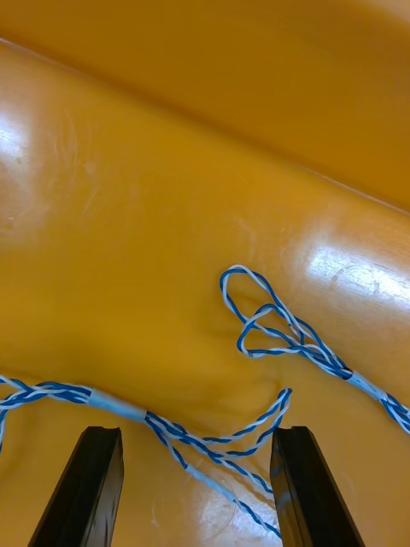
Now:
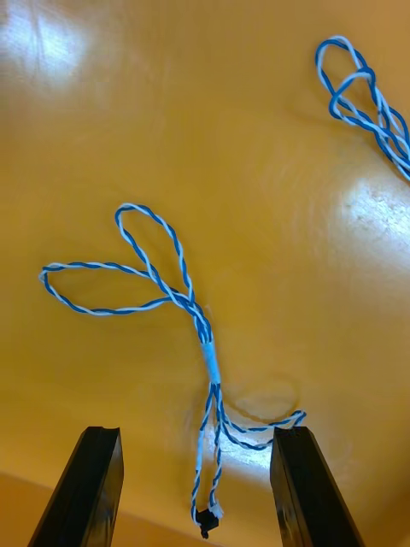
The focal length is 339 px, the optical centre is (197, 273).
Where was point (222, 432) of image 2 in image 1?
out of view
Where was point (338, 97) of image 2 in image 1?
[246, 323]
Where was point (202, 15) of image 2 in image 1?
[104, 264]
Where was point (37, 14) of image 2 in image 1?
out of view
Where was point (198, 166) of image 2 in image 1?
[122, 394]
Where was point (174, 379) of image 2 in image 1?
out of view
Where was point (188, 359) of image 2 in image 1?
out of view
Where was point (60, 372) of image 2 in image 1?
out of view
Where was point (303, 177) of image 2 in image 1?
[229, 386]
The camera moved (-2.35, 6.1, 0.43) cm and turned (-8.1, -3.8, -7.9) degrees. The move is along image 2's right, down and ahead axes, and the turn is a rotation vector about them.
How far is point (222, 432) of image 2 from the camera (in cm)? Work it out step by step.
In image 1: out of view, so can't triangulate
Depth by eye ≈ 15.9 cm
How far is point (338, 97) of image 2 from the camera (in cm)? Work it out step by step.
In image 1: (246, 323)
Lens distortion: small
Corrected for the turn = (246, 323) rotated by (8.1, 3.8, 7.9) degrees = (264, 283)
Shift in y = 283 − 97 = 186 px
Pixels from centre = 283 − 273 = 10 px
Depth = (focal length × move down − pixels from centre × move ahead) ÷ shift = (339 × 6.1 − 10 × 0.43) ÷ 186 = (2067.9 − 4.3) ÷ 186 = 2063.6 ÷ 186 = 11.1 cm
